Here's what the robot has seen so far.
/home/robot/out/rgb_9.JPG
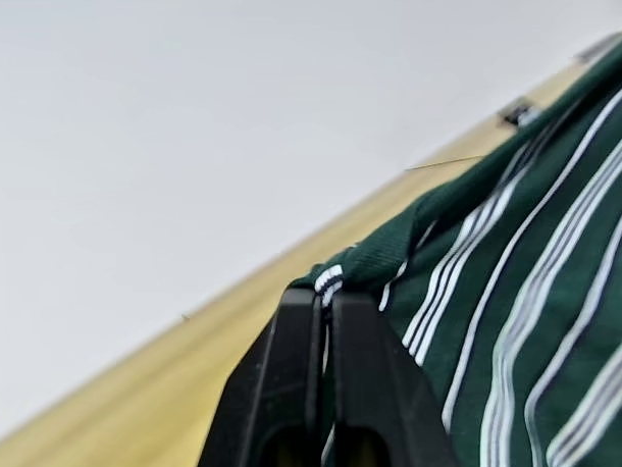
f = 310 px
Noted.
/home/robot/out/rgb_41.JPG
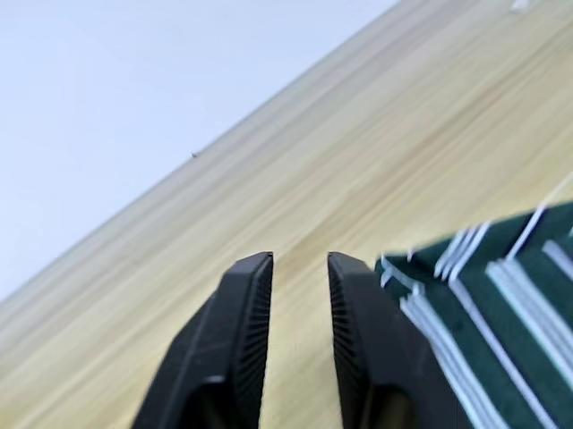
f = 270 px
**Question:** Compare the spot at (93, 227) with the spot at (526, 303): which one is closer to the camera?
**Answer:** The closer one is the spot at (526, 303).

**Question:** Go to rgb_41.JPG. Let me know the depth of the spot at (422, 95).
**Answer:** Estimated at 13.0 in.

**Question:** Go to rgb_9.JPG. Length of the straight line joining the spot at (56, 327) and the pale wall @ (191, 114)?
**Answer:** About 16.5 in.

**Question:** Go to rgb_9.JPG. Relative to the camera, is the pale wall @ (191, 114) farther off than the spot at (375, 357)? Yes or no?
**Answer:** Yes

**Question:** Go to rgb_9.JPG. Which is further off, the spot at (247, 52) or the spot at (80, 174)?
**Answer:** The more distant is the spot at (247, 52).

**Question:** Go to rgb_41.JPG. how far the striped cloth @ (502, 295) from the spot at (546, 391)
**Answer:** Straight line: 2.1 in.

